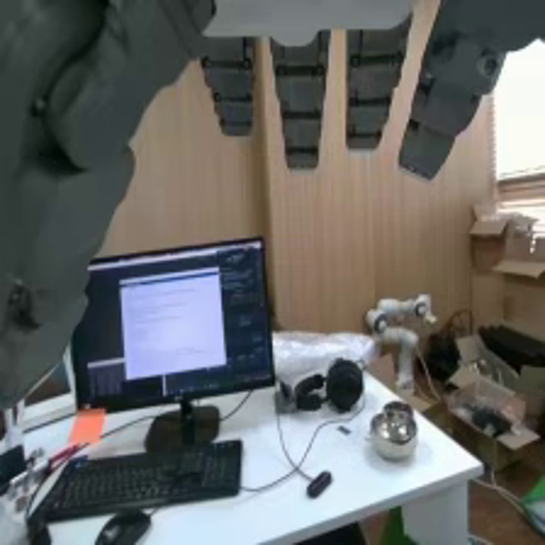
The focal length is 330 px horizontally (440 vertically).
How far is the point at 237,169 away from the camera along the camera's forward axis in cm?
269.0

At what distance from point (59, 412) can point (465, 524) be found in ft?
3.97

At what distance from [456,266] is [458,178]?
62.8cm

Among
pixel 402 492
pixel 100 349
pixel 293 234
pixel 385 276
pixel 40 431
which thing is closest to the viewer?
pixel 402 492

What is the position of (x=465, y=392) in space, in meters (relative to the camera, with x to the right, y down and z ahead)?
(1.191, 0.576, 2.074)

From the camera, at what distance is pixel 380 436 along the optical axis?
0.78m

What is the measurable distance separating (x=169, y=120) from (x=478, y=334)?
2.70 m

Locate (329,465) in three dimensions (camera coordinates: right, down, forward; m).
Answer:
(0.126, 0.346, 0.782)

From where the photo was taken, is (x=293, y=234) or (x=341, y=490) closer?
(x=341, y=490)

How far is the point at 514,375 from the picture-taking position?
6.905 feet

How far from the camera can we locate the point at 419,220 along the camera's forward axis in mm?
3055

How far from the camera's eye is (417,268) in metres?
3.06

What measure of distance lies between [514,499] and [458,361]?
1.24m

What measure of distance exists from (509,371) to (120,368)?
2334mm

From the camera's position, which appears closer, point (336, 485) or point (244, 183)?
point (336, 485)

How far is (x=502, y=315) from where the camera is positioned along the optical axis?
2889 mm

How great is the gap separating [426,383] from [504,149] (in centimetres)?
185.5

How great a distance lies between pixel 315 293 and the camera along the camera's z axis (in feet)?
8.41

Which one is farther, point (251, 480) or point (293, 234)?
point (293, 234)

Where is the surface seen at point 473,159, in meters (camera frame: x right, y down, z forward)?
(1.899, -0.811, 3.186)

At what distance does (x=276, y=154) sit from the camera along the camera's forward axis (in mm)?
2462

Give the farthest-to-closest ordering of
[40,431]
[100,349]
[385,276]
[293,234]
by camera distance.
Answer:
1. [385,276]
2. [293,234]
3. [40,431]
4. [100,349]

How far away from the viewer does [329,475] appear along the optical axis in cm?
73.5
